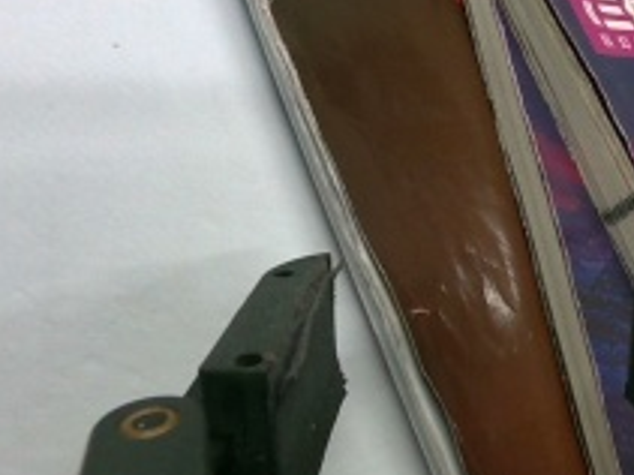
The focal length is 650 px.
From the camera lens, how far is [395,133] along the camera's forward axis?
0.157 metres

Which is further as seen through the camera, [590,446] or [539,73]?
[539,73]

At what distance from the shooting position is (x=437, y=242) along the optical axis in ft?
0.474

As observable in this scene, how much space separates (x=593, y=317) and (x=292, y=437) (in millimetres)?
89

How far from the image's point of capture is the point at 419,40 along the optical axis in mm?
178

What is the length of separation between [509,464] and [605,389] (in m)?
0.027

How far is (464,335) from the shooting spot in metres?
0.134

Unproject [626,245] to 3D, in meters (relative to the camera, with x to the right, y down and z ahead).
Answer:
(0.076, 0.002, 0.150)

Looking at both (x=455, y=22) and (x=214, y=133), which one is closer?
(x=214, y=133)

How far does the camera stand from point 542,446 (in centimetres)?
12.6

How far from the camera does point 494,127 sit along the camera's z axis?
171mm

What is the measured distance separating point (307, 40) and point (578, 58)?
7.1 centimetres

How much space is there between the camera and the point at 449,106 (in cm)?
16.9

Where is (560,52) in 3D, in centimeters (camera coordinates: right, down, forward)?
(6.6, -5.0, 16.8)

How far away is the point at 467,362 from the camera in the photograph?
0.131 m

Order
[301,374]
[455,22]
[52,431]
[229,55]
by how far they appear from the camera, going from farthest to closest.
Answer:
1. [455,22]
2. [229,55]
3. [52,431]
4. [301,374]

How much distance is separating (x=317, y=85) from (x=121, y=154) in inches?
1.80
